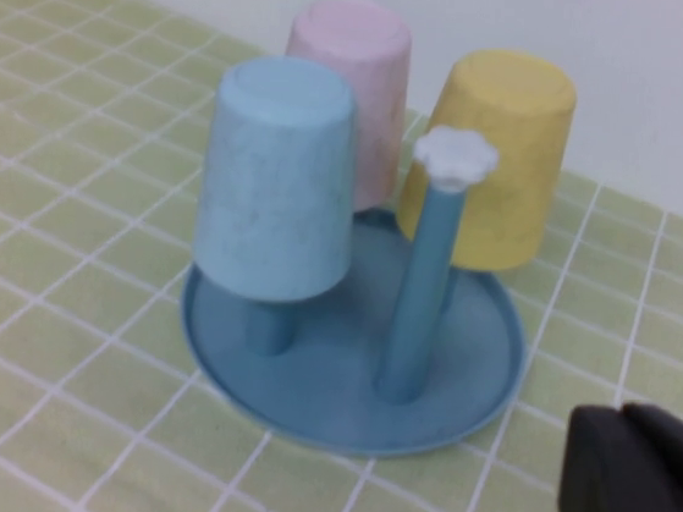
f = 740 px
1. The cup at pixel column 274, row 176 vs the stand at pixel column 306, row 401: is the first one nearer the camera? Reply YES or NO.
YES
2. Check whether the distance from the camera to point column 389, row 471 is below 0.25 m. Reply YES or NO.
NO
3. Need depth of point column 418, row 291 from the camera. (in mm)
333 mm or so.
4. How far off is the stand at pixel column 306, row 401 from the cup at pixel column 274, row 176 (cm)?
Roughly 12.8 cm in a straight line.
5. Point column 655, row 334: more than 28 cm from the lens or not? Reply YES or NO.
YES
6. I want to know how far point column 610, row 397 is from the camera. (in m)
Estimated at 0.408 m.
